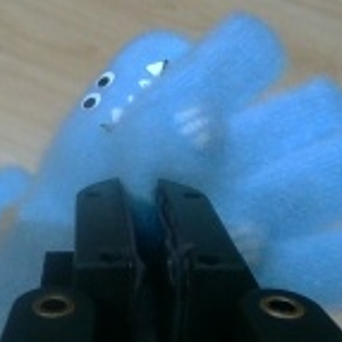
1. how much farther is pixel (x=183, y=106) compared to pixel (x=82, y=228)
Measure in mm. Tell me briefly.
About 29 mm.
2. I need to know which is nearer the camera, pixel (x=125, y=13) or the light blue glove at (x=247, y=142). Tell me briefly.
The light blue glove at (x=247, y=142) sits closer.
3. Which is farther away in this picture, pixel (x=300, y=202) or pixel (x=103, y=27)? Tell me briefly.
Pixel (x=103, y=27) is the more distant one.
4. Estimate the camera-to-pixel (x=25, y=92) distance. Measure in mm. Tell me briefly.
Approximately 303 mm.
